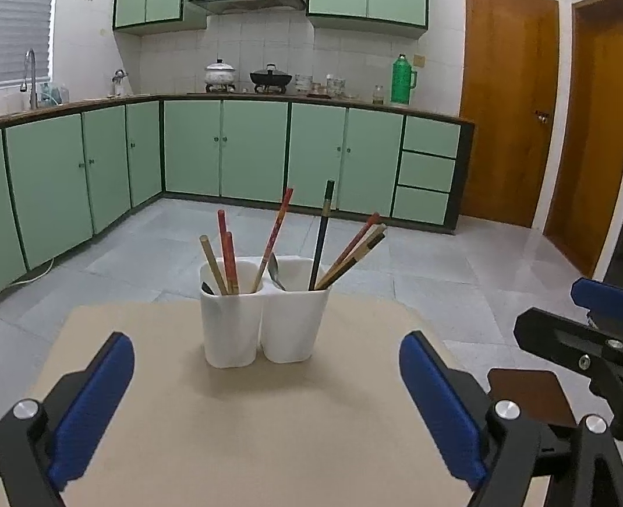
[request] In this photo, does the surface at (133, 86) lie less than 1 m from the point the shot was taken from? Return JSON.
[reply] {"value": false}
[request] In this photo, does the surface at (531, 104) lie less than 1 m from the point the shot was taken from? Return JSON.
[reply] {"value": false}
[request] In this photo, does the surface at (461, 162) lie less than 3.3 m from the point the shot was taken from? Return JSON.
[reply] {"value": true}
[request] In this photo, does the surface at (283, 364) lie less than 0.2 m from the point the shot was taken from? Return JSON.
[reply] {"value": false}
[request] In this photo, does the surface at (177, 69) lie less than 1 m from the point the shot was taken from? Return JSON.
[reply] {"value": false}
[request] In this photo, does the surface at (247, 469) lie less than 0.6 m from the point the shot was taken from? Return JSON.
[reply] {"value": true}
